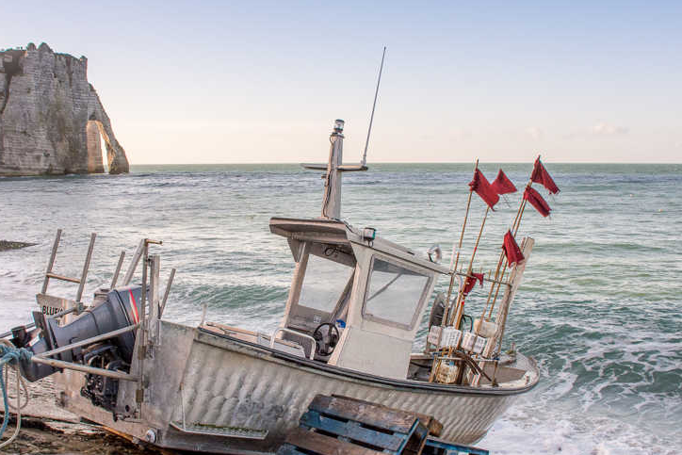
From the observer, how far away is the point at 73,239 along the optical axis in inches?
1259

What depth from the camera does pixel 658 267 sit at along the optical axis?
26.0 meters

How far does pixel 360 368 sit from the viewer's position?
25.6ft

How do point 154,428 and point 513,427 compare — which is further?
point 513,427

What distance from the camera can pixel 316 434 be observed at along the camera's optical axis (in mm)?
6573

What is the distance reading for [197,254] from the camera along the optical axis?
91.1 feet

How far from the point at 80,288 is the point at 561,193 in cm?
6732

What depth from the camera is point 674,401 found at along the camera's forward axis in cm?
1255

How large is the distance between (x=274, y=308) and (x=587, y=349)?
7720 mm

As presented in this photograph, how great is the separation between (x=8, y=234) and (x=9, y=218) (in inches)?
320

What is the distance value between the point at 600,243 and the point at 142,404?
30025 millimetres

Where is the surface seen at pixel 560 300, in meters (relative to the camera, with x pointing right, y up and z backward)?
(6.14, -2.08, -19.95)

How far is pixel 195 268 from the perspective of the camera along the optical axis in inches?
964

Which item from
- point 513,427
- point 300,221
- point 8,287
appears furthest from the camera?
point 8,287

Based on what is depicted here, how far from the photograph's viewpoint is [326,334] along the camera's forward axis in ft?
27.4

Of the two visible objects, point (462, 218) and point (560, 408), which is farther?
point (462, 218)

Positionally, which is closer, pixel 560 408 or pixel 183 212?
pixel 560 408

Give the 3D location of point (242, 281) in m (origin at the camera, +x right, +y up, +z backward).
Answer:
(-3.14, -1.71, -21.71)

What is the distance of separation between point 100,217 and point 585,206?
35800 millimetres

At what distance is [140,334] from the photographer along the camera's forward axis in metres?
6.00

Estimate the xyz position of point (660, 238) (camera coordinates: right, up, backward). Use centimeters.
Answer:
(1530, -56, -3440)

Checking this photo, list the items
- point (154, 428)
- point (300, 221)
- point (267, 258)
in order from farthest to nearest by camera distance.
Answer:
1. point (267, 258)
2. point (300, 221)
3. point (154, 428)

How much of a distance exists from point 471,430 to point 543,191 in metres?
72.6
